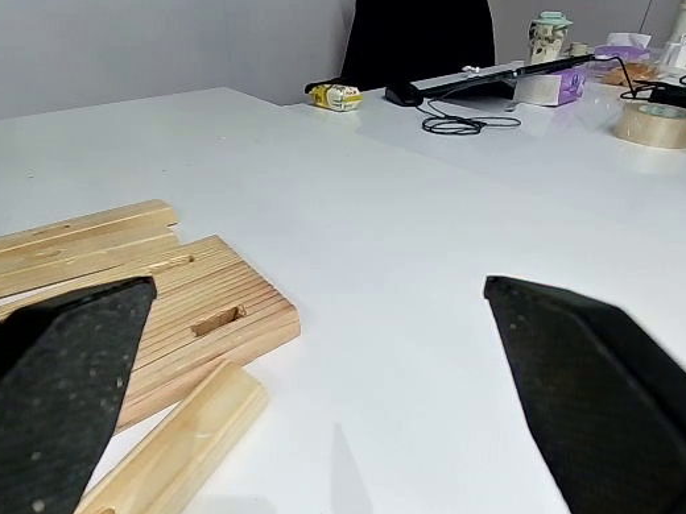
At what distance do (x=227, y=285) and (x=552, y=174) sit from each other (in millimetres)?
460

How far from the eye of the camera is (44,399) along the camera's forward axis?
2.38 inches

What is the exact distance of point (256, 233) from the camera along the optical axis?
1.331 ft

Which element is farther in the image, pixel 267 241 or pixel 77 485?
pixel 267 241

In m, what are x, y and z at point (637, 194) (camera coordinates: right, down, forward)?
(0.356, -0.075, 0.498)

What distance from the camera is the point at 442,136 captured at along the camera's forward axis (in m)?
0.677

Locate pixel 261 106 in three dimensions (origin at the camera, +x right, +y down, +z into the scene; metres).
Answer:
(-0.166, -0.307, 0.816)

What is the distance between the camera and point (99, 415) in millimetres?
73

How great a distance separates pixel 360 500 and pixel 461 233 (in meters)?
0.284

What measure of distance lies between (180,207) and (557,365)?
44.5cm

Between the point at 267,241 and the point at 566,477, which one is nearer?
the point at 566,477

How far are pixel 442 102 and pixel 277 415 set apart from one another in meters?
0.807

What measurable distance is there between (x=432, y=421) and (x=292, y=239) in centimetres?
22.5

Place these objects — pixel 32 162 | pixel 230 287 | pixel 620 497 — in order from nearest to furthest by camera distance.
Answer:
pixel 620 497
pixel 230 287
pixel 32 162

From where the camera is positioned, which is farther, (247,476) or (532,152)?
(532,152)

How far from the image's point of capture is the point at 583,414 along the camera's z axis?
0.215 feet

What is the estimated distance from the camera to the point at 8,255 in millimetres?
337

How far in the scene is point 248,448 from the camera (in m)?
0.214

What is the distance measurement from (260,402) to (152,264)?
16.5 cm

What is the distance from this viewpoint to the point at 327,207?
0.457m

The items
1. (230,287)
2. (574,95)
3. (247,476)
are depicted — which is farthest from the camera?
(574,95)

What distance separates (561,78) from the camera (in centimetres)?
80.8

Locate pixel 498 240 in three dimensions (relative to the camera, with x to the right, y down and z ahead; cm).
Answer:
(15.4, -1.6, 40.2)
